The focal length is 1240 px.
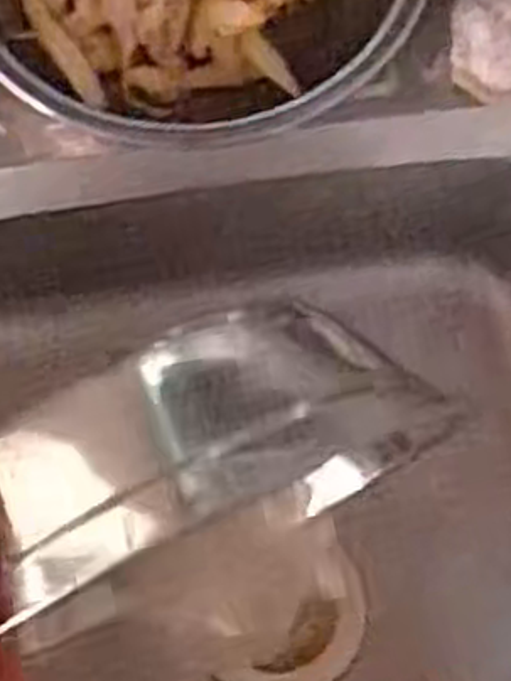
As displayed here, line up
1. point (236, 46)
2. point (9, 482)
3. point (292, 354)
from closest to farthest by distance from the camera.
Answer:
point (9, 482) → point (292, 354) → point (236, 46)

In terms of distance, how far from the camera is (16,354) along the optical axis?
772 mm

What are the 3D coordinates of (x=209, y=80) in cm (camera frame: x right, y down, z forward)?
(-2.3, -13.1, 62.2)

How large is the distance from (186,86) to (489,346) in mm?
280

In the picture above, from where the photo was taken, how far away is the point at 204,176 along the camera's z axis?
696 millimetres

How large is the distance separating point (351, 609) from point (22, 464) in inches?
14.79

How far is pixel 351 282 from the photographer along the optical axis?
2.753ft

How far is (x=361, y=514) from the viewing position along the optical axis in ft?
2.617

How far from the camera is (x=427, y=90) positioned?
0.667 metres

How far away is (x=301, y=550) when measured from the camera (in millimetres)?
605

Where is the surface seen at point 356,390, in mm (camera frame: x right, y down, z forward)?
(37, 18, 461)

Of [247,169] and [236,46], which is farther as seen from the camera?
[247,169]

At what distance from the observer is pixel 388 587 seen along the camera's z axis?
2.591ft

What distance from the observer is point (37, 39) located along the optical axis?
628 mm

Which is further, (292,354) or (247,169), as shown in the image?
(247,169)

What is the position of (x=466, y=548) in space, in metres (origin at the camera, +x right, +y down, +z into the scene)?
(0.128, 0.128, 0.784)

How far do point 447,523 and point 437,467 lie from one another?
0.114ft

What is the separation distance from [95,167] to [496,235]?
0.907ft

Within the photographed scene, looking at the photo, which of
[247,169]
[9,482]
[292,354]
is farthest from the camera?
[247,169]

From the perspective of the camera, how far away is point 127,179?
0.673 meters

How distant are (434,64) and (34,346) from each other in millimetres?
300
